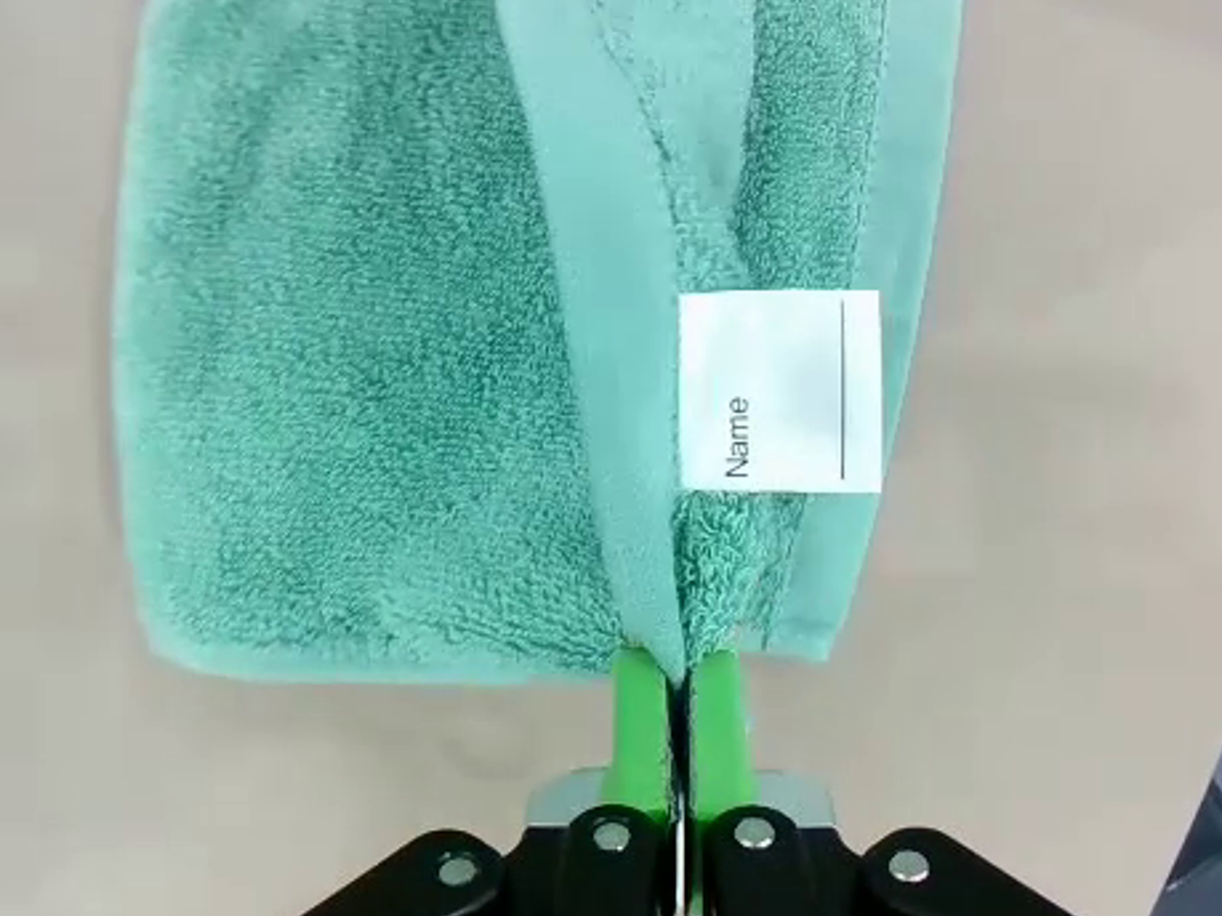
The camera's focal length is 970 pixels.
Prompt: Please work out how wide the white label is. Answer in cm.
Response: 3.0

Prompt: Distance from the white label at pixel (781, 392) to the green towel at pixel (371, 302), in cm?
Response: 8.4

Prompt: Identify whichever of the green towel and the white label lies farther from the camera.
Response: green towel

